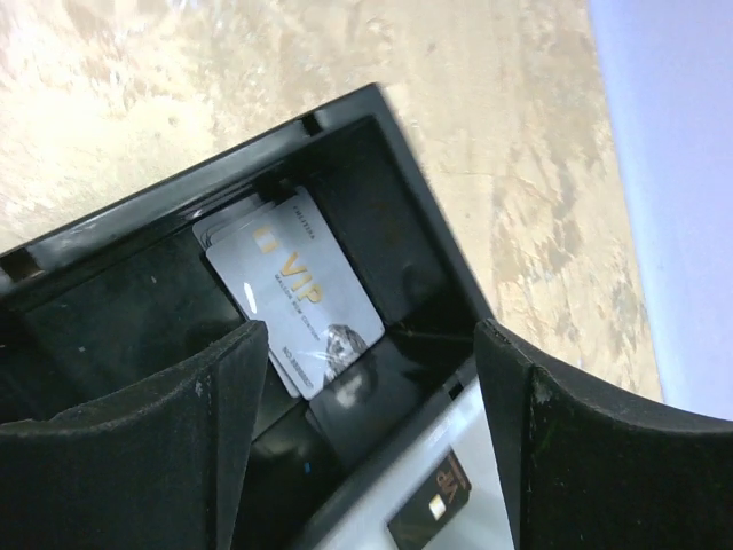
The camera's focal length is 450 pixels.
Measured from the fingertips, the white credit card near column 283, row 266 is 8 cm away.
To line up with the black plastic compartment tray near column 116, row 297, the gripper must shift left.
